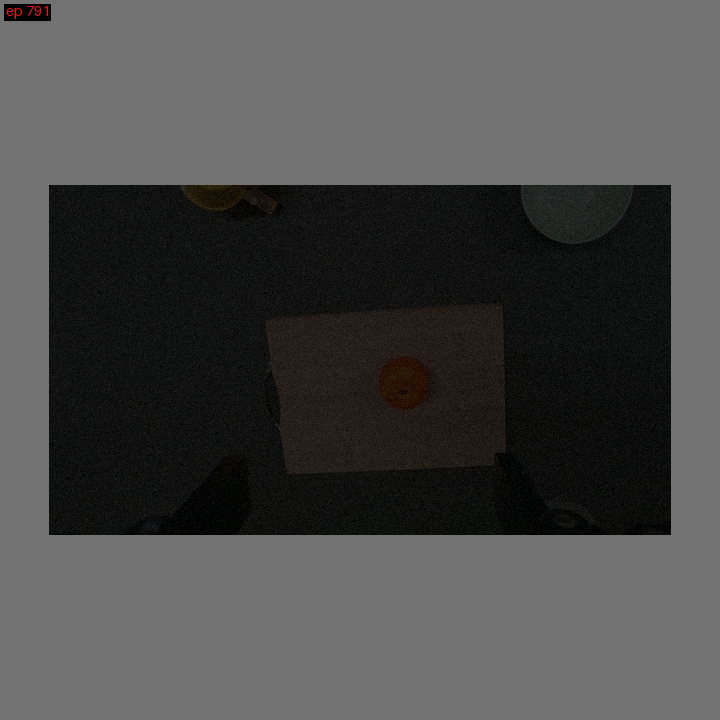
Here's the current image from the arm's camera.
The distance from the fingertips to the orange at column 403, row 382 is 38 centimetres.
